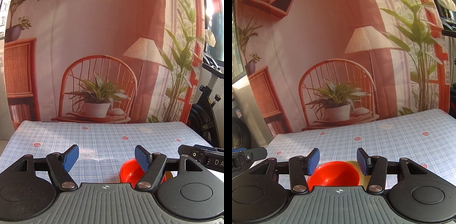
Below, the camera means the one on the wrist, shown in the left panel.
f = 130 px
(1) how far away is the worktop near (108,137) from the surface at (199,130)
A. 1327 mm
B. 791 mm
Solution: B. 791 mm
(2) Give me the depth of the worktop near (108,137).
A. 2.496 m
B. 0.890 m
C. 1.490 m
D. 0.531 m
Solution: D. 0.531 m
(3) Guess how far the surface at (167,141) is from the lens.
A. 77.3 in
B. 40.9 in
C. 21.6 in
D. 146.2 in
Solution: C. 21.6 in
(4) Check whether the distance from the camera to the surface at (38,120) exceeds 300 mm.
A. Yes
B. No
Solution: A. Yes
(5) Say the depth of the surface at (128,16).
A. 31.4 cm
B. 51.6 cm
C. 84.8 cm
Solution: B. 51.6 cm
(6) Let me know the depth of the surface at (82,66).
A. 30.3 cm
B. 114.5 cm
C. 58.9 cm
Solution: C. 58.9 cm
